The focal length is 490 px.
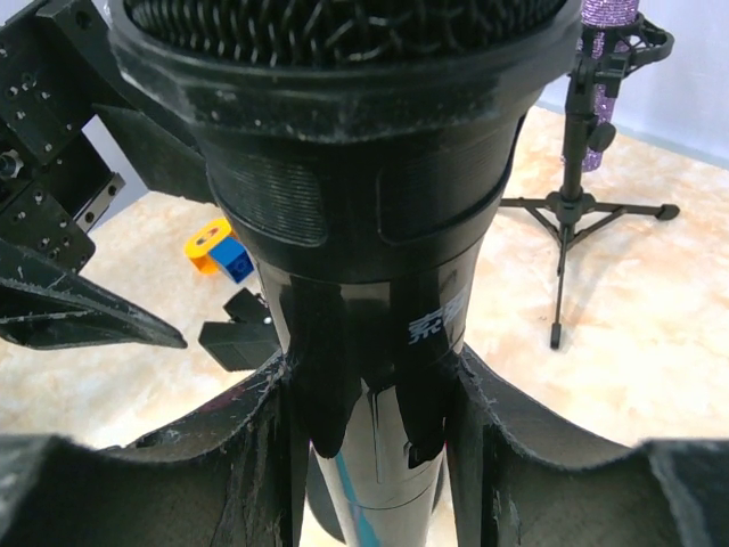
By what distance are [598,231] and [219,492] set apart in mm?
494

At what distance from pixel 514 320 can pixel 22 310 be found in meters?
0.362

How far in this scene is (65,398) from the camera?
518mm

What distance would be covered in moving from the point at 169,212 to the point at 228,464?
66.5cm

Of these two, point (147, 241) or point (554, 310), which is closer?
point (554, 310)

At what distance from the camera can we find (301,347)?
0.092m

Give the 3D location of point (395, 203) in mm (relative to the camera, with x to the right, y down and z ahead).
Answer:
(4, -9, 64)

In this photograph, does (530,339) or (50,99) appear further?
(530,339)

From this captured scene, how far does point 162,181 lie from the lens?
270 mm

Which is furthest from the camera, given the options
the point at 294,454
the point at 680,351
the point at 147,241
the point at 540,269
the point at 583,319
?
the point at 147,241

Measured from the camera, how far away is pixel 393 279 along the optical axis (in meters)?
0.074

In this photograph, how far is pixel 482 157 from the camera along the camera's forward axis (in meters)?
0.064

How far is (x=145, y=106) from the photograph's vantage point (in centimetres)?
23.5

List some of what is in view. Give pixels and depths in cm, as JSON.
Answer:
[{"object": "matte black stick microphone", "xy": [366, 205], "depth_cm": 6.3}]

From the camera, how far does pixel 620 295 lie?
431 millimetres

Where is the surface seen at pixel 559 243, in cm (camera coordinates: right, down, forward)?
(18.9, -2.9, 46.4)

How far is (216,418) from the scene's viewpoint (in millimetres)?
85

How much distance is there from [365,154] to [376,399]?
5.4 cm
